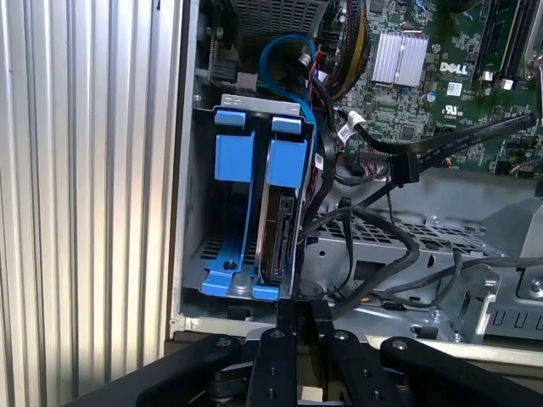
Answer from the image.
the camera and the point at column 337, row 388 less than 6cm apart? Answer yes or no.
no
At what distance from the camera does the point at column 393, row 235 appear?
Looks like 28.6cm.
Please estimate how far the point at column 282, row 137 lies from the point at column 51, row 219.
My estimate is 30.2cm.
